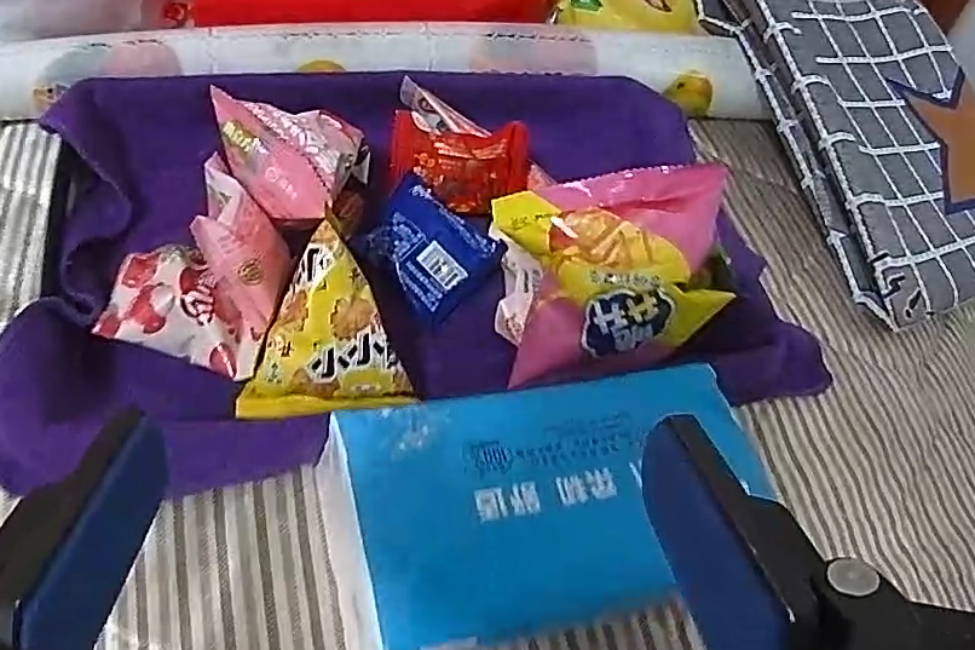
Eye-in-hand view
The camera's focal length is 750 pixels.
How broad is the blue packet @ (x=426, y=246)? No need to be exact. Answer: 6 centimetres
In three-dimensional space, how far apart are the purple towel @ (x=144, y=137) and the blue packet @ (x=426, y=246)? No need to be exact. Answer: 16 centimetres
